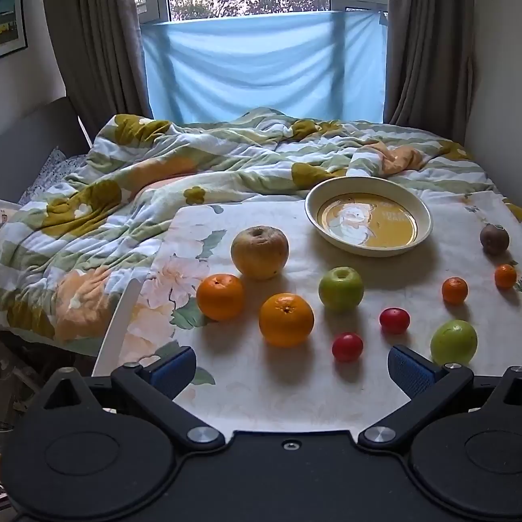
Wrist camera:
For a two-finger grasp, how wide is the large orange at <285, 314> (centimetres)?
Best guess: 6cm.

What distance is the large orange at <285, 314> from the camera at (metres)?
It's about 0.30m away.

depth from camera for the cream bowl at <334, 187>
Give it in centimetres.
Roughly 50cm.

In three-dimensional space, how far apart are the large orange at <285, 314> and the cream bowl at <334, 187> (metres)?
Just about 0.29m.

